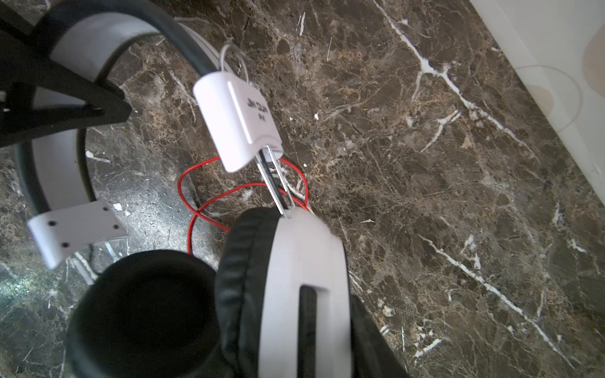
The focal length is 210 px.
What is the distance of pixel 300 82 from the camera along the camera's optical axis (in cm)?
25.5

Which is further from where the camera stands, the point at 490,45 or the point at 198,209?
the point at 490,45

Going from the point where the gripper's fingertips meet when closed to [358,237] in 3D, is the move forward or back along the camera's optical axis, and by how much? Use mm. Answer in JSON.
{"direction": "forward", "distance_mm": 169}

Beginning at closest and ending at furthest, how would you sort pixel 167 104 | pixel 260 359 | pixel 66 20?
1. pixel 260 359
2. pixel 66 20
3. pixel 167 104

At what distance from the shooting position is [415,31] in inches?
10.34

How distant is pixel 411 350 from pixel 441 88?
0.31 meters

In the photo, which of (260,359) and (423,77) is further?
(423,77)

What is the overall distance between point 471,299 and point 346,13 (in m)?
0.37

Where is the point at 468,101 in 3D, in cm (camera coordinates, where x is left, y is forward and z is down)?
(-21.1, 26.9, -10.1)

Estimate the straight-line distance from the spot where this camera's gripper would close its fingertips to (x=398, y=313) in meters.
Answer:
0.23

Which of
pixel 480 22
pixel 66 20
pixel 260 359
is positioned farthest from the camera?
pixel 480 22

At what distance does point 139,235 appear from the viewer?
247 mm

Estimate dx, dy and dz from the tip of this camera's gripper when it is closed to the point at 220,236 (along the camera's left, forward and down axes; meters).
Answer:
(0.096, 0.158, 0.005)

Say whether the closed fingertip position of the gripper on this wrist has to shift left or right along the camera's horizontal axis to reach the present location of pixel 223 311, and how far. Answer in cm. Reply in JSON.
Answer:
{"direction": "left", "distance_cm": 2.4}

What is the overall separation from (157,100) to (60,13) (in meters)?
0.16

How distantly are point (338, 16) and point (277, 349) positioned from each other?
31.1 cm

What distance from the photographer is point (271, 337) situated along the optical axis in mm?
62

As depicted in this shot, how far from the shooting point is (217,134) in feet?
0.25

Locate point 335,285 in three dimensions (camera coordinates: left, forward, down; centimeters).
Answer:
(-1.2, 7.6, 3.3)

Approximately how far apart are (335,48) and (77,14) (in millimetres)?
231

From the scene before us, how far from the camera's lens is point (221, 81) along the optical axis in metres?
0.07

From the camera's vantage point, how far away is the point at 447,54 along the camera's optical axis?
0.27 metres

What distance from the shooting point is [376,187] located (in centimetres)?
26.4

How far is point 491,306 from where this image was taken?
27.6 cm

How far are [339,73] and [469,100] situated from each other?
170 millimetres

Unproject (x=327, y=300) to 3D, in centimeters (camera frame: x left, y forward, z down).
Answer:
(-0.9, 7.3, 3.7)
